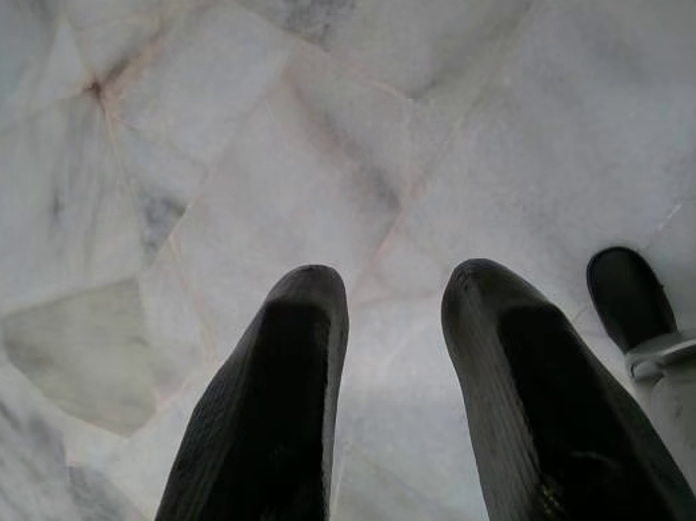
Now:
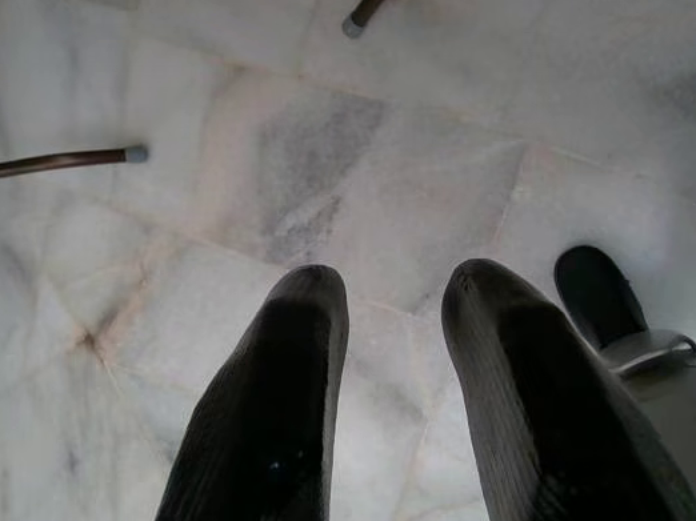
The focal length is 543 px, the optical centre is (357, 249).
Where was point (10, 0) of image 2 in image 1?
out of view
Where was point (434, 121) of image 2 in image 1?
out of view
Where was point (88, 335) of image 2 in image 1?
[95, 83]
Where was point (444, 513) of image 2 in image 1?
[396, 303]
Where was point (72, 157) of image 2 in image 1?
out of view
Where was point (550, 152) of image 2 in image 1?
out of view
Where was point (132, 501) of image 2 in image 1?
[105, 252]
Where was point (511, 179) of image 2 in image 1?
out of view
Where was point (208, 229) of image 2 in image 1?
out of view
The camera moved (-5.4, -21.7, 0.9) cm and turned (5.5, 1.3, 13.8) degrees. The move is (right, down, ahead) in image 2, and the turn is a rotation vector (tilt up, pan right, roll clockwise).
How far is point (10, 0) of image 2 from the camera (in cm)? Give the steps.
Match in image 1: out of view, so can't triangulate
Estimated depth ≈ 89.5 cm
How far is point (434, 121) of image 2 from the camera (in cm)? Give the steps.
Match in image 1: out of view, so can't triangulate
Estimated depth ≈ 68.2 cm
